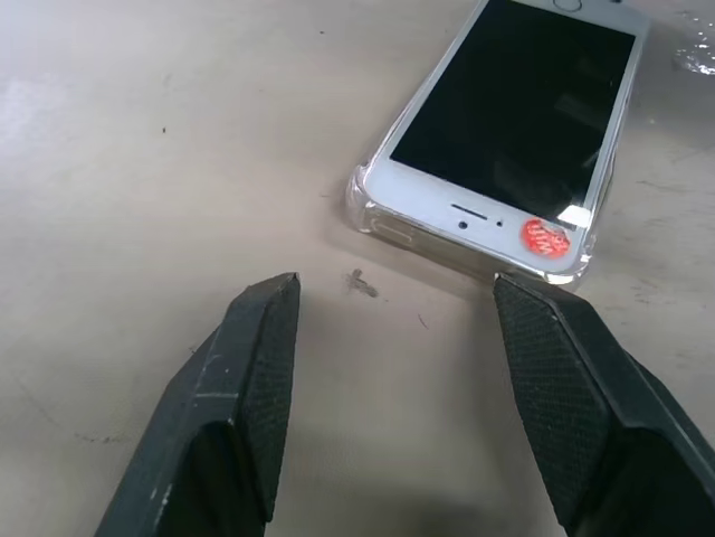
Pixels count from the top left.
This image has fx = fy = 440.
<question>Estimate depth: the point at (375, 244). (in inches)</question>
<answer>Roughly 4.3 inches.</answer>
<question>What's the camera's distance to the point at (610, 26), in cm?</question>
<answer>Somewhere near 14.8 centimetres.</answer>
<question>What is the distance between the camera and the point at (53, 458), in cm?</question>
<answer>It's 7.8 centimetres away.</answer>
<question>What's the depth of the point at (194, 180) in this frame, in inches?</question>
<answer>It's about 4.6 inches away.</answer>
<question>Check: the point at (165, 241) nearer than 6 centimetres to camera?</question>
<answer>no</answer>
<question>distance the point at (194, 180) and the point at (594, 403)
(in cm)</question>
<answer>Best guess: 10.3 centimetres.</answer>
